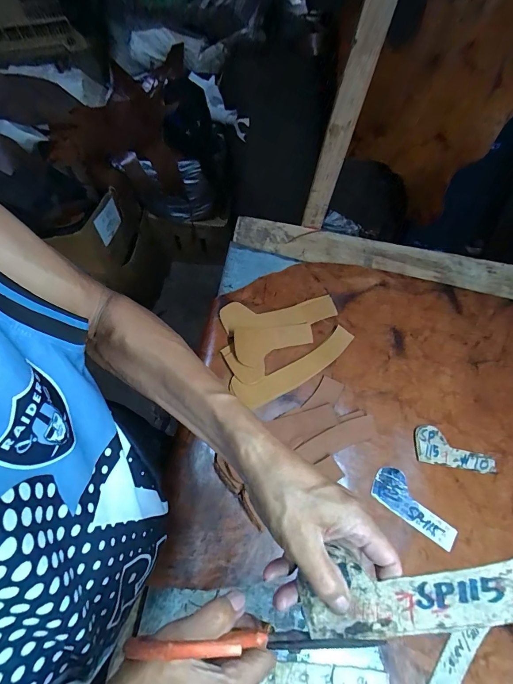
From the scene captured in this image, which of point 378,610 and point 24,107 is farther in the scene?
point 24,107

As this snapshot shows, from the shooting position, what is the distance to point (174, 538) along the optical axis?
16.24 inches

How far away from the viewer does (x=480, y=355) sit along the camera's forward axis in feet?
1.874

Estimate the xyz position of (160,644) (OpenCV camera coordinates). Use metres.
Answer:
(-0.062, 0.196, 0.221)

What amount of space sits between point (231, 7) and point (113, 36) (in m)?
0.433

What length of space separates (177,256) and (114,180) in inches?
15.11

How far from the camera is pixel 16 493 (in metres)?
0.202

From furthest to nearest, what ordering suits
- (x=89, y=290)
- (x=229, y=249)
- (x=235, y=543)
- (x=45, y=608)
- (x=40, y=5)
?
(x=40, y=5) → (x=229, y=249) → (x=235, y=543) → (x=89, y=290) → (x=45, y=608)

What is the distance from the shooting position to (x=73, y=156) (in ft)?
4.343

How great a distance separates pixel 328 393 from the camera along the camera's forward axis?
0.517 metres

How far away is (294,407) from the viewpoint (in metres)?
0.502

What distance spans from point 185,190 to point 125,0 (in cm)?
57.2

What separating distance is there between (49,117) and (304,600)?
1717mm

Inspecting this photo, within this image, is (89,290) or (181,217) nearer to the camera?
(89,290)

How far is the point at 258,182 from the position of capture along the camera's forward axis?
55.31 inches

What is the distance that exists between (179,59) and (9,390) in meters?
1.336

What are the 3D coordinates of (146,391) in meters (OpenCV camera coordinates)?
(-0.104, 0.047, 0.322)

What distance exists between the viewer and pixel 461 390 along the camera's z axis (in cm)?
54.4

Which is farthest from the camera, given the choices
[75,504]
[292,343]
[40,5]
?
[40,5]

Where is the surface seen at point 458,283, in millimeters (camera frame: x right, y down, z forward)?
(375, -109, 633)

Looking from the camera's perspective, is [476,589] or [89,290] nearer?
[476,589]

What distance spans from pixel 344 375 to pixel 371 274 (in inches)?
8.06

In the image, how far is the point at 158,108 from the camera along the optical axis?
3.936ft
